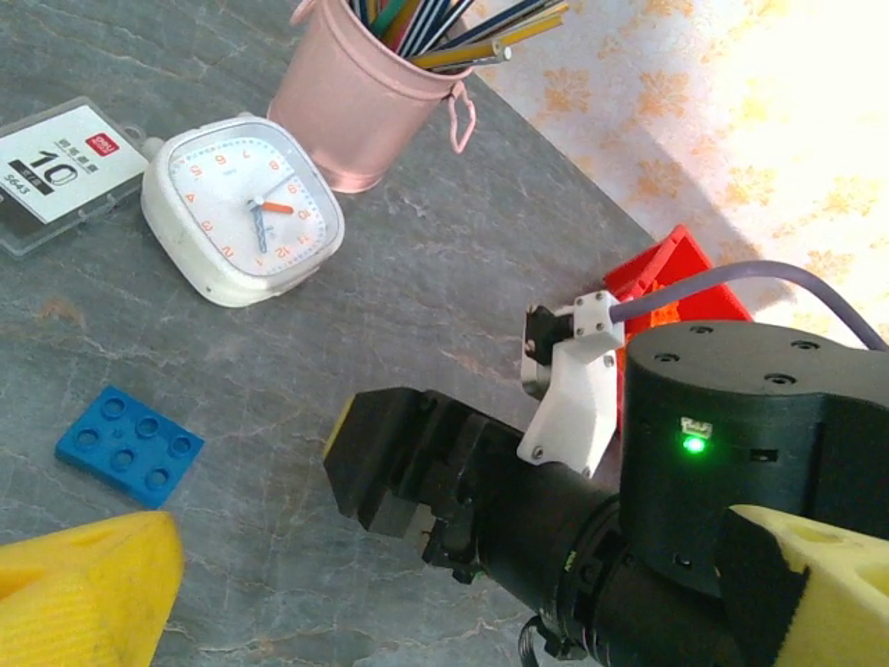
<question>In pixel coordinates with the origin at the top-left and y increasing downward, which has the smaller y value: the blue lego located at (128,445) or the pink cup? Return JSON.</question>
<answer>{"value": "the pink cup"}</answer>
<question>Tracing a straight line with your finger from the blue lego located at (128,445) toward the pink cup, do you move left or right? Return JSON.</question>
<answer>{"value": "right"}</answer>
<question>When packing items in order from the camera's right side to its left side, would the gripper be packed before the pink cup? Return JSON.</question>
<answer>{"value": "yes"}</answer>
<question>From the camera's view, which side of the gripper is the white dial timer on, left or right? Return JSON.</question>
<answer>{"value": "left"}</answer>
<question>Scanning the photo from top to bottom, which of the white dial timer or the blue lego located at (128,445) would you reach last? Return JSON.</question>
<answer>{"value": "the blue lego"}</answer>
